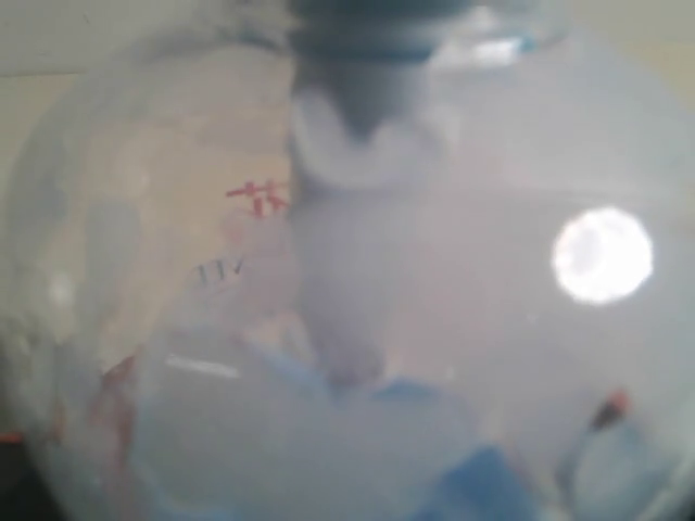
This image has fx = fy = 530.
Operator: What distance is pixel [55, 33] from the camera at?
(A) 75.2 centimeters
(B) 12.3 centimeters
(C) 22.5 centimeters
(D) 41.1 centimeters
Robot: D
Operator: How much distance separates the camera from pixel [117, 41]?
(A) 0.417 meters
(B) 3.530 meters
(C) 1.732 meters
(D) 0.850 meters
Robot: A
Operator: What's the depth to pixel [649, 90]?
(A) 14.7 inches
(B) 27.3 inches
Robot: A
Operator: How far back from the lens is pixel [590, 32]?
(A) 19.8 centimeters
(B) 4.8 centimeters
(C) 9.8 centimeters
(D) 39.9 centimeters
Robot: D
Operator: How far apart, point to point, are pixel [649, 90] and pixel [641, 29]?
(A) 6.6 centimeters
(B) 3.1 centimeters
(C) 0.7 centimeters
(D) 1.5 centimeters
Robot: A
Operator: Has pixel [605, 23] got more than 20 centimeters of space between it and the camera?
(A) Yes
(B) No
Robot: A
